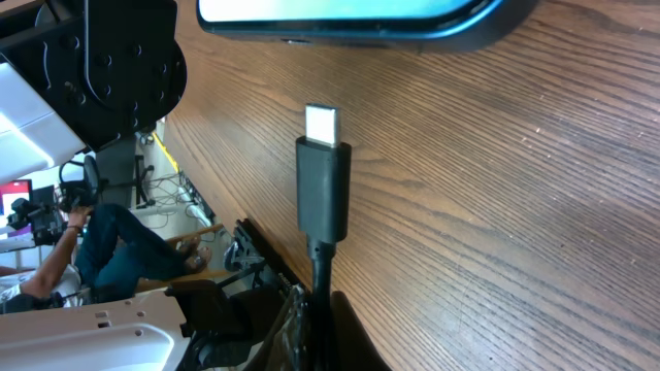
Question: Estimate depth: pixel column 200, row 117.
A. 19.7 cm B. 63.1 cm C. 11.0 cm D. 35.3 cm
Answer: B

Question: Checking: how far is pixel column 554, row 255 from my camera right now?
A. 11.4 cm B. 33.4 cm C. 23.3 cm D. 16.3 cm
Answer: C

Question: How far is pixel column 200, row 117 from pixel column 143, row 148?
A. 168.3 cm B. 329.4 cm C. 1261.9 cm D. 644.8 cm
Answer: B

